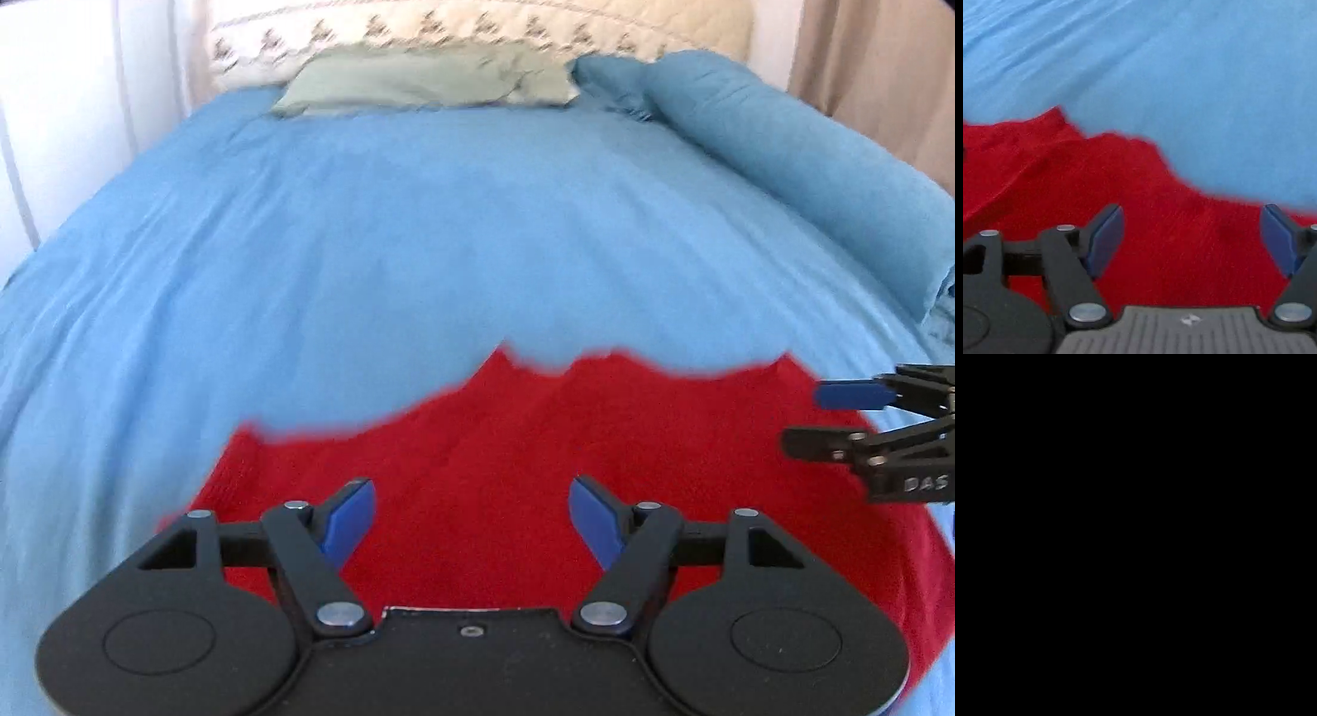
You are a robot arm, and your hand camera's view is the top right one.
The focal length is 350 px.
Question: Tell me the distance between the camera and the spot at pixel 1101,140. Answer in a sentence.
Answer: That's 0.280 meters.

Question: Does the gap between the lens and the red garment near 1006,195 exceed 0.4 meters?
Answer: No.

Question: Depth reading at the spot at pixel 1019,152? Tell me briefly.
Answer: 0.278 meters, roughly.

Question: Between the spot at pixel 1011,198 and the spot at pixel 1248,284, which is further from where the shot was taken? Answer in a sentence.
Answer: It would be the spot at pixel 1011,198.

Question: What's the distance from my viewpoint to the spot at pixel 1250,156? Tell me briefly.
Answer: About 0.263 meters from the camera.

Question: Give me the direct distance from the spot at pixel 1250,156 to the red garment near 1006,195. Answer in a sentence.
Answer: The distance is about 0.189 meters.

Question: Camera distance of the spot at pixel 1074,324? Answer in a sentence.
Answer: It's roughly 0.061 meters from the lens.

